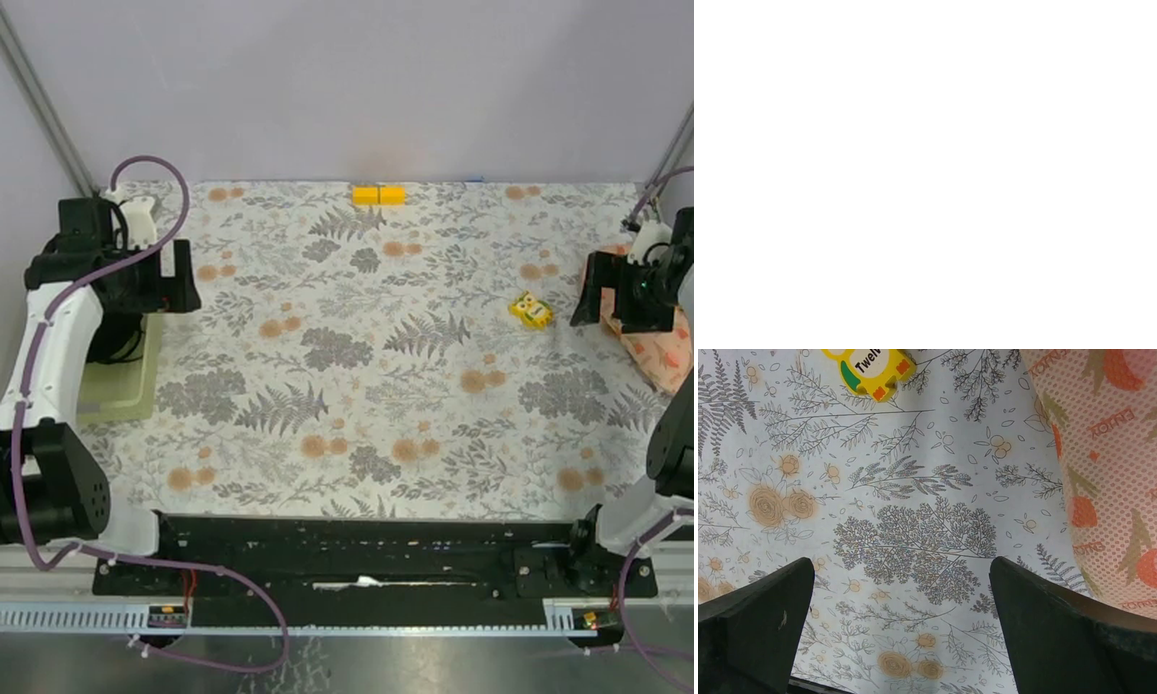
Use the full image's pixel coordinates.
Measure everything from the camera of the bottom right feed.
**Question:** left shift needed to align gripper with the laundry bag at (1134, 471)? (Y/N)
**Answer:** N.

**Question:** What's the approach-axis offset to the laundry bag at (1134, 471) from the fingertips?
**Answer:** Around 0.052 m to go.

